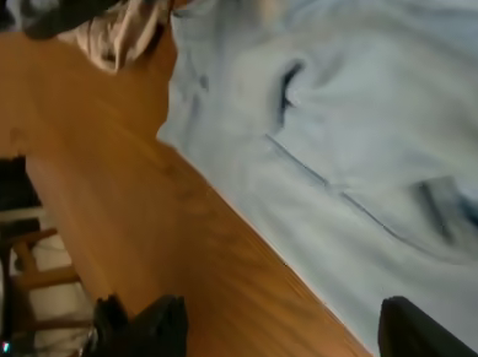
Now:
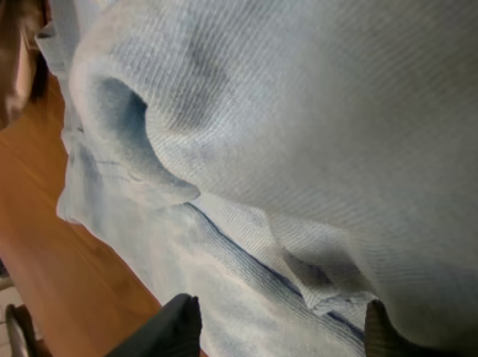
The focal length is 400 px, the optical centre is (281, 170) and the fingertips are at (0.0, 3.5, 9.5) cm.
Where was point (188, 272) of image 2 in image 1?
[250, 180]
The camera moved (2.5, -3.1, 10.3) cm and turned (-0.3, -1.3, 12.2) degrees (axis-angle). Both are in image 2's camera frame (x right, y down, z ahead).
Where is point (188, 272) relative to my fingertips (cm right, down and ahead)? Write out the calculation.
Same point in image 1: (250, 180)
Lens distortion: small
Without the rotation = (250, 180) rotated by (0.3, 1.3, -12.2) degrees = (262, 183)
Shift in y = 183 - 272 = -89 px
Pixels from centre = 183 - 170 = 13 px
Depth = (focal length · move down - pixels from centre · move ahead) / shift = (400 · (-3.1) - 13 · 10.3) / (-89) = (-1240 - 133.9) / (-89) = -1373.9 / (-89) = 15.4 cm
Right of the camera = (x - centre x) · depth / focal length = (188 - 281) · 15.4 / 400 = -3.6 cm
Down from the camera = (y - centre y) · depth / focal length = (272 - 170) · 15.4 / 400 = 3.9 cm
From the fingertips = (right, down, depth) - fingertips = (-3.6, 3.9, 15.4) - (0.0, 3.5, 9.5) = (-3.6, 0.4, 5.9) cm
Would the fingertips close on that exact spot? no
